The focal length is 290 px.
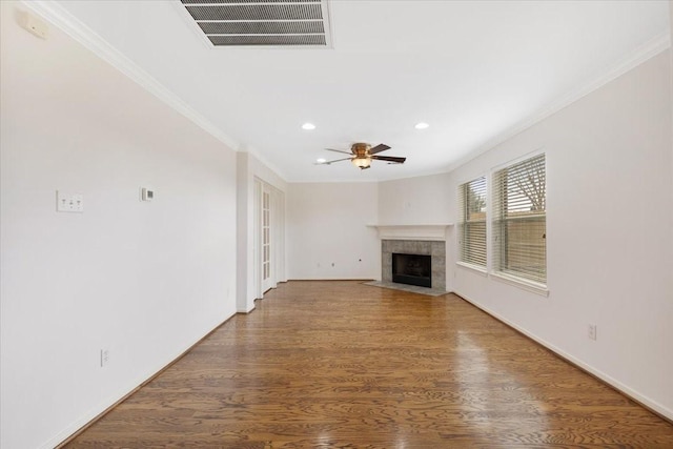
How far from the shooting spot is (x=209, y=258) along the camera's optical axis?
3516 mm

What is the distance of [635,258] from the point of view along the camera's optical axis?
2.11 m

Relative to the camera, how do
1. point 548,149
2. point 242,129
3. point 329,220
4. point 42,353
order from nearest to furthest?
1. point 42,353
2. point 548,149
3. point 242,129
4. point 329,220

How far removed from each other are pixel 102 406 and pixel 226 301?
202 cm

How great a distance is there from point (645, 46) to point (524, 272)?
246cm

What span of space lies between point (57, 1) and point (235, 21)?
0.92m

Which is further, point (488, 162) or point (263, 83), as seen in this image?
point (488, 162)

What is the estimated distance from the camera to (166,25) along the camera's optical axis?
1.78 metres

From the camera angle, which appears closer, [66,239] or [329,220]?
[66,239]

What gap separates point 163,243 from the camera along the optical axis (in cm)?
264

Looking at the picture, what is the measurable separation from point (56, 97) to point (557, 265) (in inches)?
162

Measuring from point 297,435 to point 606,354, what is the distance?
8.10 feet

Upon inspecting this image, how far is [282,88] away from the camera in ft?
8.29

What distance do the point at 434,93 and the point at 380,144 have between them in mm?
1306

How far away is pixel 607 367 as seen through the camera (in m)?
2.34

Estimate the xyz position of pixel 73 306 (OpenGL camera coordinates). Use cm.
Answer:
(-159, -50, -178)

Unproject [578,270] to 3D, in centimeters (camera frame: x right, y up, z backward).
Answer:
(216, -41, -261)

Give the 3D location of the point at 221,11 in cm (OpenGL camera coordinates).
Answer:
(-65, 121, -166)

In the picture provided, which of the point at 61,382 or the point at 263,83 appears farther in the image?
the point at 263,83

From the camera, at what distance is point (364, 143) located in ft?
13.1

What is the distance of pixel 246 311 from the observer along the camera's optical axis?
170 inches

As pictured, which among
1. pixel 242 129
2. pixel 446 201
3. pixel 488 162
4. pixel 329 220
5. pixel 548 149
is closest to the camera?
pixel 548 149

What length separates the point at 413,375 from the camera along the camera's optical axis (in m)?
2.50
